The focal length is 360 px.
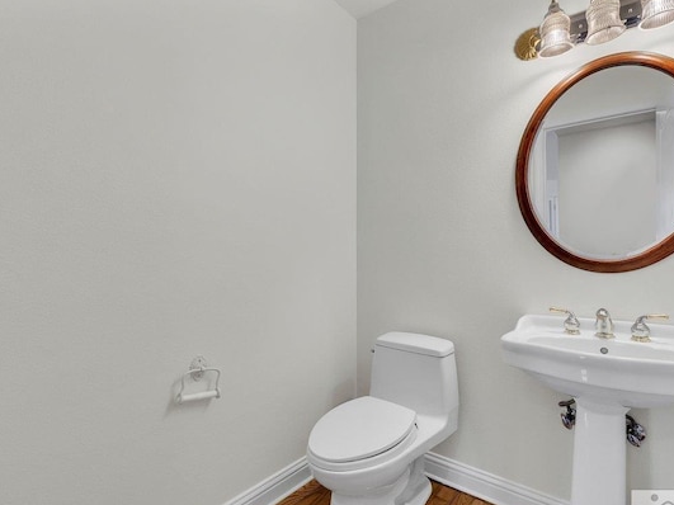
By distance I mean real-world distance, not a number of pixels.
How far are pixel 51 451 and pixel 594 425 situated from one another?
5.49ft

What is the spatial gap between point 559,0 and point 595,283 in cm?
115

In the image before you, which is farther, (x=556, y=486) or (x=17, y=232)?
(x=556, y=486)

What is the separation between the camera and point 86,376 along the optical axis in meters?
1.14

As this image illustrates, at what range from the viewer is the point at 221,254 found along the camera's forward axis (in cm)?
147

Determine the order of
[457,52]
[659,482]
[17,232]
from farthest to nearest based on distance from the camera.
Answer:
[457,52], [659,482], [17,232]

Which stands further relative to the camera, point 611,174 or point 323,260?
point 323,260

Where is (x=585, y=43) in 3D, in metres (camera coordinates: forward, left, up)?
(1.34, -0.96, 0.80)

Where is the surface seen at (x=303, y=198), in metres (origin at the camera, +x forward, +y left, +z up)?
(1.80, 0.16, 0.26)

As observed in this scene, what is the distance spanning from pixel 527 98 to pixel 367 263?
110 cm

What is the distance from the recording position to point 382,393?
175 cm

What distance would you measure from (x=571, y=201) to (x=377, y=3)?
145 centimetres

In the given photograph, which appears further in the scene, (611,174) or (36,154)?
(611,174)

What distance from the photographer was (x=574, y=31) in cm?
137

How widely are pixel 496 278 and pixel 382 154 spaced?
2.95 feet

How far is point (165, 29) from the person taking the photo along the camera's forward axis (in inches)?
51.8

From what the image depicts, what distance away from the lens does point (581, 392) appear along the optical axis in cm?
111

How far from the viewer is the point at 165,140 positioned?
131 centimetres

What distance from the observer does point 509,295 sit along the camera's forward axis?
154 cm

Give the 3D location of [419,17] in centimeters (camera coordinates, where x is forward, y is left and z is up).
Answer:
(184, -43, 120)

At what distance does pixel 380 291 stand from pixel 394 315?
0.15 meters

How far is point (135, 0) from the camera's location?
48.9 inches

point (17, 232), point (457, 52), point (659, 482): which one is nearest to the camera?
point (17, 232)
